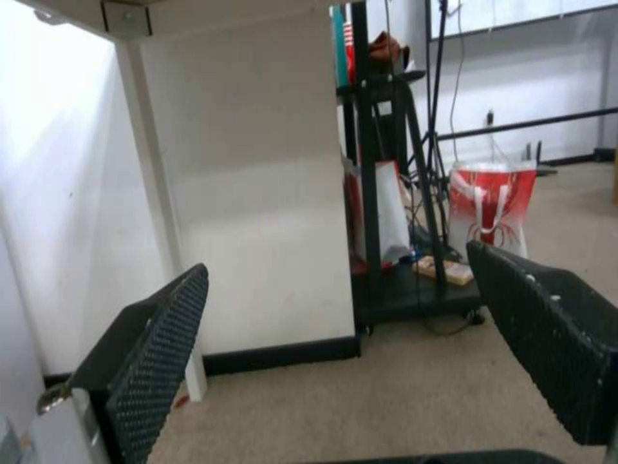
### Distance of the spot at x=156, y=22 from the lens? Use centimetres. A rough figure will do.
63 centimetres

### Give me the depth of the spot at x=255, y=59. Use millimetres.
753 millimetres

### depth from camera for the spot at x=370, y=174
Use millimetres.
932 millimetres

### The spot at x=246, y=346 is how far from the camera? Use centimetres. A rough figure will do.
91 centimetres

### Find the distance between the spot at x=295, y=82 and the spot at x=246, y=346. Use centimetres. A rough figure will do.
56 centimetres

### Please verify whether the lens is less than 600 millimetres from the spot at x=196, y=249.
No

